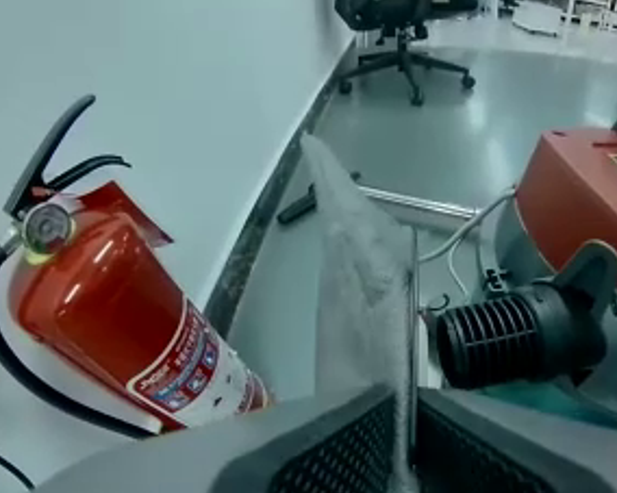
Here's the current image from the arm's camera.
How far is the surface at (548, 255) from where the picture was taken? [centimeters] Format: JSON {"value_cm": 19}
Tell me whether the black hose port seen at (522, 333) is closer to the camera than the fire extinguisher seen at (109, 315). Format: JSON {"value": true}
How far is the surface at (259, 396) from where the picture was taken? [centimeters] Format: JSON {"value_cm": 46}
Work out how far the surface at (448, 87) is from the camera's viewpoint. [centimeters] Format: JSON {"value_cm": 144}
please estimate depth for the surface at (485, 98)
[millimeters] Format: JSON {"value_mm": 1307}
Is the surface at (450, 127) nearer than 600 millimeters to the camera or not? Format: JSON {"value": false}
